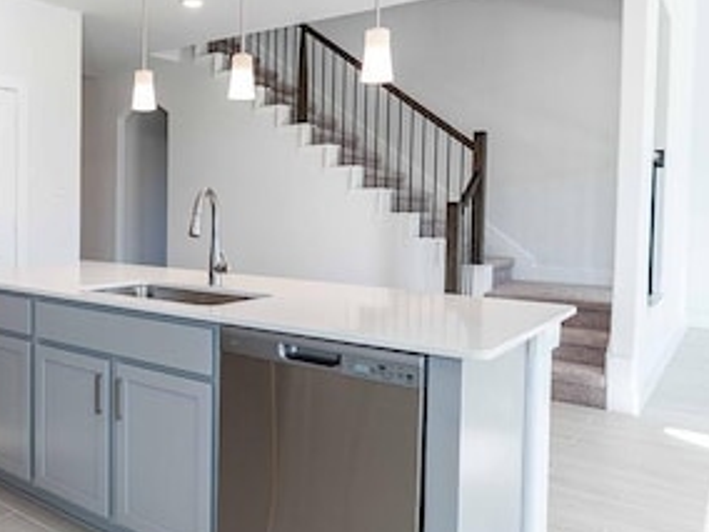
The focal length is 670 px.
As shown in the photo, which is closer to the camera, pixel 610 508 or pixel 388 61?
pixel 388 61

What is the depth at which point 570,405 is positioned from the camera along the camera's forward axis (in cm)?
467

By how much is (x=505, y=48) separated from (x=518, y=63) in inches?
7.6

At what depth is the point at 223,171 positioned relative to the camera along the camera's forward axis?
6452mm

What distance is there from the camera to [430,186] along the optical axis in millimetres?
6885

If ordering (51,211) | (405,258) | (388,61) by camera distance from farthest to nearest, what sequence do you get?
1. (405,258)
2. (51,211)
3. (388,61)

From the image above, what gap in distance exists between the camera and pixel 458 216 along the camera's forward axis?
529 centimetres

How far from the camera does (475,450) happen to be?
5.82 feet

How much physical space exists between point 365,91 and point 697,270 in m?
3.77

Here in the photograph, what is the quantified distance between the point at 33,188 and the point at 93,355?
116 inches

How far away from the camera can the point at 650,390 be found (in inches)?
200

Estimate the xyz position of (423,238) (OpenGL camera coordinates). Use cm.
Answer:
(51, 24, -585)

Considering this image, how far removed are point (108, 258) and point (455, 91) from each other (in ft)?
13.6

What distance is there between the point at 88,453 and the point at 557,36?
5.71 m

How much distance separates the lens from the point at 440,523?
1.70m

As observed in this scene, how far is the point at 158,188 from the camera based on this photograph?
25.5ft

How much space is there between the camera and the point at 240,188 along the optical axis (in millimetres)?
6386

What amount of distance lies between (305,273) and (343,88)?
2154mm

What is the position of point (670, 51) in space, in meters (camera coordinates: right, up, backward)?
(2.25, 1.61, -5.56)

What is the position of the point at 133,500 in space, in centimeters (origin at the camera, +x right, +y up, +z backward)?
(-76, -80, -222)

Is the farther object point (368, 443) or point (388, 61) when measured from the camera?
point (388, 61)

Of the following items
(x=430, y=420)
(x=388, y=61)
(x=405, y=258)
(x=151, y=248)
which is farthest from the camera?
(x=151, y=248)
